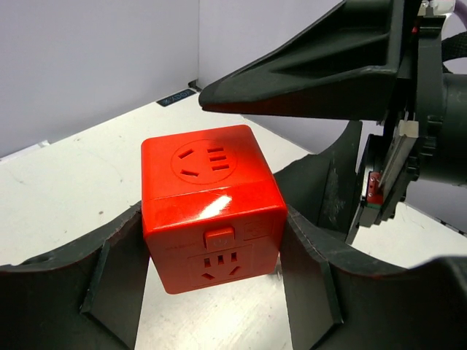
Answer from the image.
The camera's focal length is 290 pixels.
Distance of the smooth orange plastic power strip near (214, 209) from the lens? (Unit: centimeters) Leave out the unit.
11.4
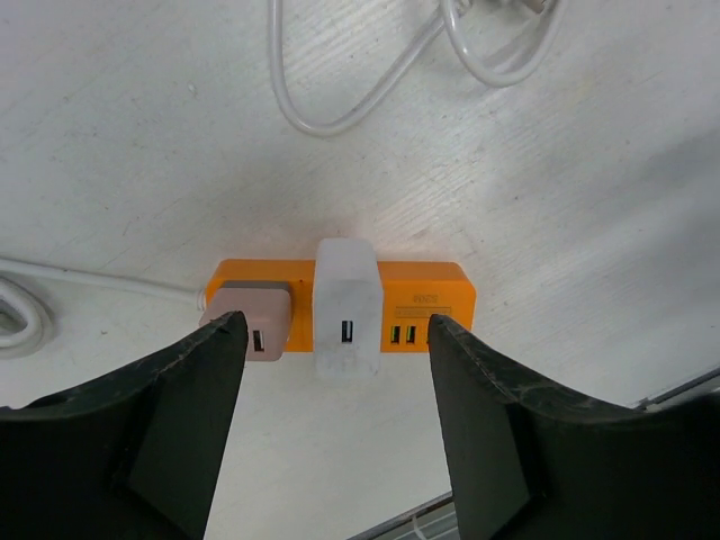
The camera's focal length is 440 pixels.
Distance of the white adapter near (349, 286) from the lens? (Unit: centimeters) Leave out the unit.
19.5
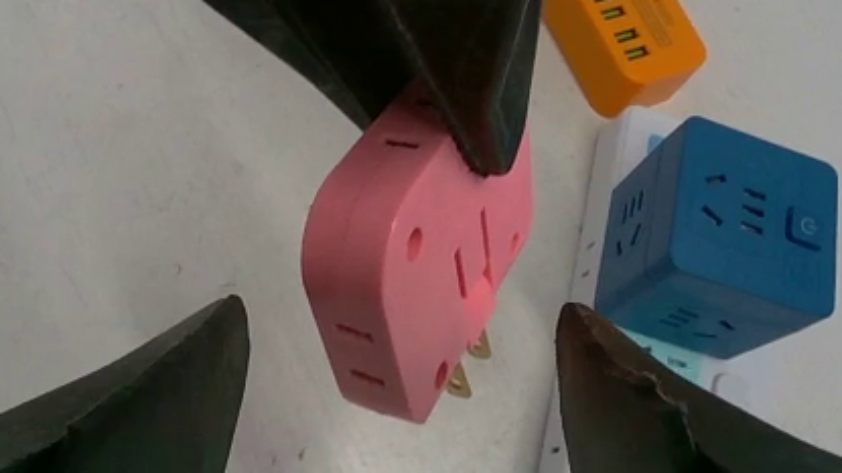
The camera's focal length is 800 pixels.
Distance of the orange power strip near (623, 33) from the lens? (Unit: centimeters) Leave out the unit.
35.3
